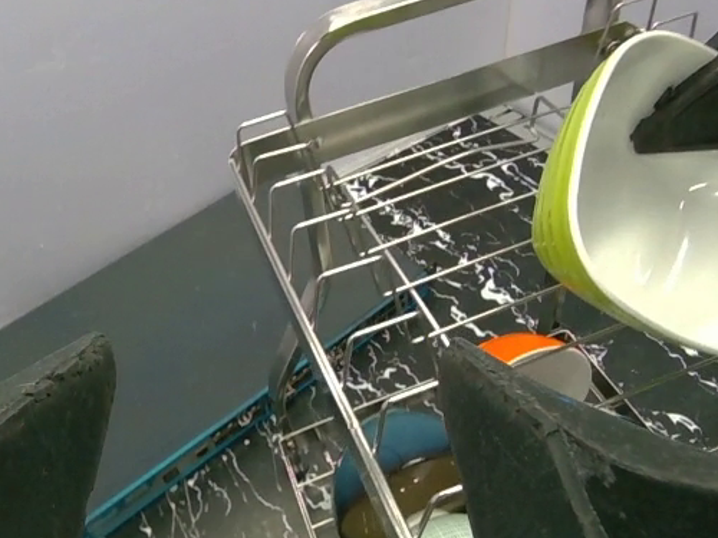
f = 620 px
The spot at pixel <712, 319> lies at roughly 23.8 centimetres from the camera.
Measured from the camera, the spot at pixel <81, 38> is 61.6 centimetres away.
Measured from the camera, the spot at pixel <639, 462> is 7.9 centimetres away.
Straight-line distance, the spot at pixel <639, 462> to the spot at pixel <437, 316>: 63.7 centimetres.
